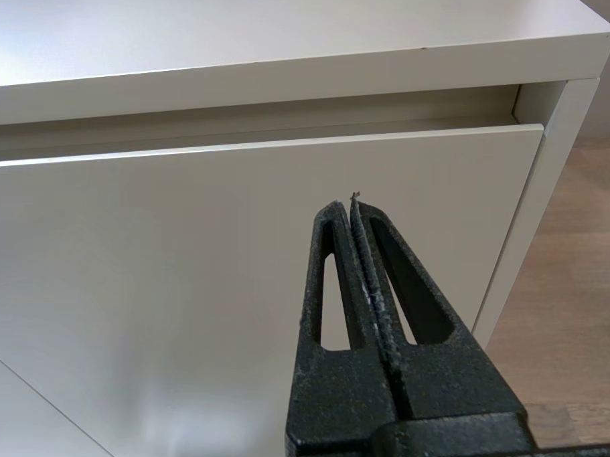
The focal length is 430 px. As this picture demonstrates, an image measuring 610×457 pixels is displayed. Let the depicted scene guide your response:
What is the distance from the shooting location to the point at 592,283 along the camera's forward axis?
1032mm

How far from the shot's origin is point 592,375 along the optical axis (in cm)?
89.1

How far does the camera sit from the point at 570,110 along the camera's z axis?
0.227 metres

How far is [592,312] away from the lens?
984mm

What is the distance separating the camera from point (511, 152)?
0.785ft

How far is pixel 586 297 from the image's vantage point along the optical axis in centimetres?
100.9

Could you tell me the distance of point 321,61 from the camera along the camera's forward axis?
0.679ft

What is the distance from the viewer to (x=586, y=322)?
38.17 inches

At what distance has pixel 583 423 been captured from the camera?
32.61 inches
